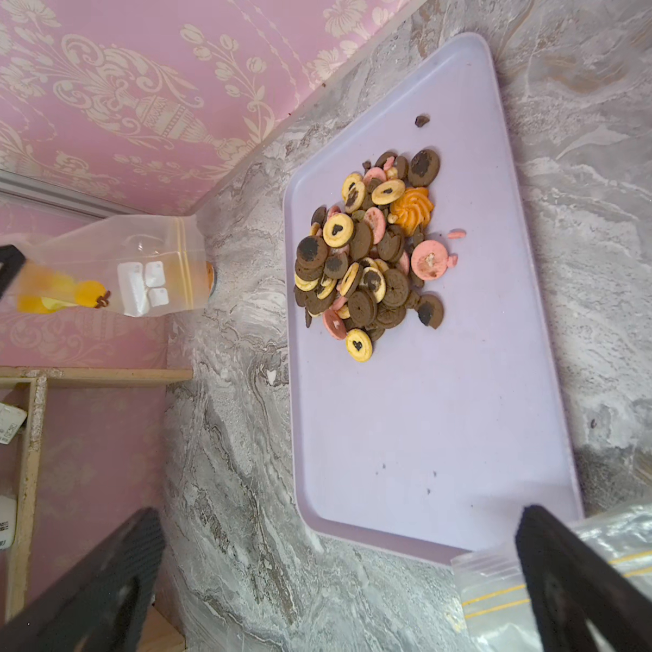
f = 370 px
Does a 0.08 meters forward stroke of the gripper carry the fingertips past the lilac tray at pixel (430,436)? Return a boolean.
False
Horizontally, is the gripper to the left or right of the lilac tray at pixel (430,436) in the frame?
Left.
